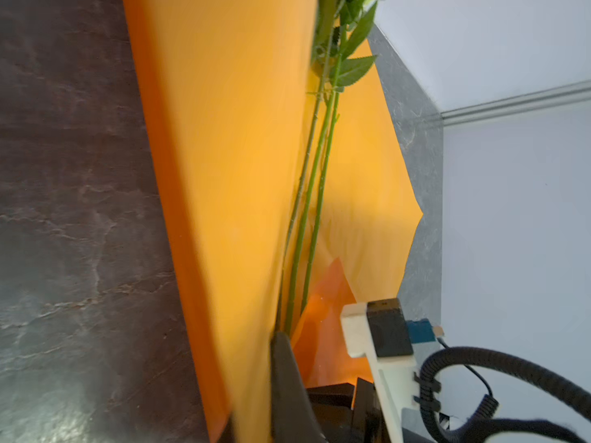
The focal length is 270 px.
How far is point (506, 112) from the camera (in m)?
0.660
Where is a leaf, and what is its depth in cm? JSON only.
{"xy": [355, 67], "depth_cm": 27.9}
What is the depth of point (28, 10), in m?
0.144
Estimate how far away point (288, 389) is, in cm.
6.8
